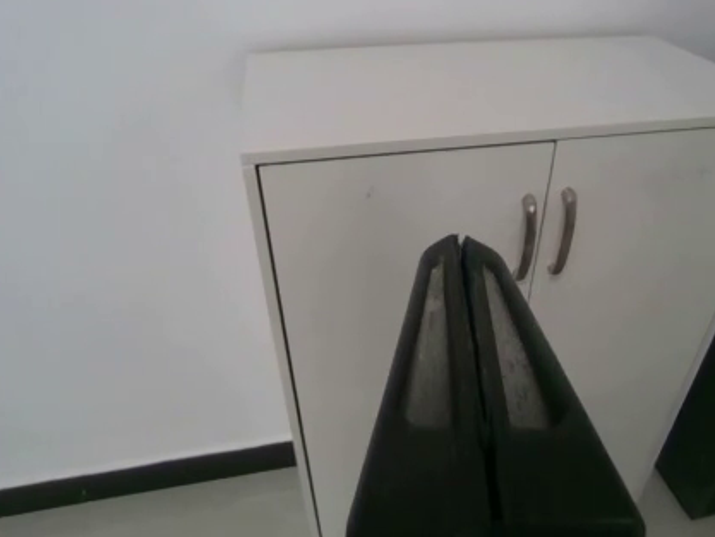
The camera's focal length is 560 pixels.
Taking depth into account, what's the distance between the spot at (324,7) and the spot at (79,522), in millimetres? 870 millimetres
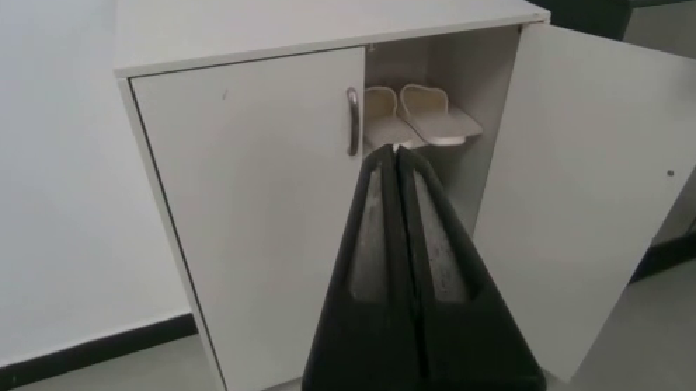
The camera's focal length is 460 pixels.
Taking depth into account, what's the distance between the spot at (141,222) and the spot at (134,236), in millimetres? 34 millimetres
